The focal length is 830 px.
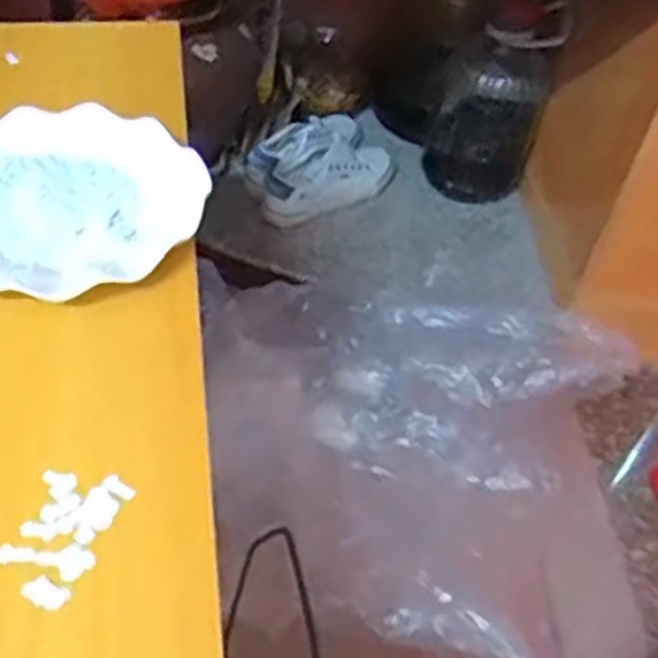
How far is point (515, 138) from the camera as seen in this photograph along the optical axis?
129.8cm

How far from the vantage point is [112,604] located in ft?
1.183

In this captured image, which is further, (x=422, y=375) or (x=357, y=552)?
(x=422, y=375)

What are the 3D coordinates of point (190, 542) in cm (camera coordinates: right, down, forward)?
(-6.5, 9.9, 38.5)

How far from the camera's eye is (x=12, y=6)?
47.15 inches

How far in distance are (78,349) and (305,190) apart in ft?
2.702

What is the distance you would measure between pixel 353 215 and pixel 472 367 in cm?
45.0

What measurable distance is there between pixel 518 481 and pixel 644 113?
0.512 meters

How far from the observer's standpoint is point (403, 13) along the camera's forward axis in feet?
4.385

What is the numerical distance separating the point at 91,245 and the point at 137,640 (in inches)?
9.70

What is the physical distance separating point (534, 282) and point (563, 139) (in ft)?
0.694

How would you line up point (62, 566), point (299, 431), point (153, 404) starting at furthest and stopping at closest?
1. point (299, 431)
2. point (153, 404)
3. point (62, 566)

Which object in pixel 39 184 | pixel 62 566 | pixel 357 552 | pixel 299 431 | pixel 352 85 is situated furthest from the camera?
pixel 352 85

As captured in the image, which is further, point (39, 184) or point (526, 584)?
point (526, 584)

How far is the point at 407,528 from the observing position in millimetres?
880

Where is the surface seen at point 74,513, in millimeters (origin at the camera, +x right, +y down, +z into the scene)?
(-121, 88, 384)

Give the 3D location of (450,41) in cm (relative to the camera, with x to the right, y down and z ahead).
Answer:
(18.9, -45.4, 133.0)

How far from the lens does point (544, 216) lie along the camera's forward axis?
1354mm

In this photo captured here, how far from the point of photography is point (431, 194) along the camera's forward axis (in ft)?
4.605

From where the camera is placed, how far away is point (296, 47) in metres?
1.462

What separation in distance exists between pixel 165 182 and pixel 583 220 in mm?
921

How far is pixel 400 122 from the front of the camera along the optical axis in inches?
58.59

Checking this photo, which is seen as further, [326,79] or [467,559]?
[326,79]
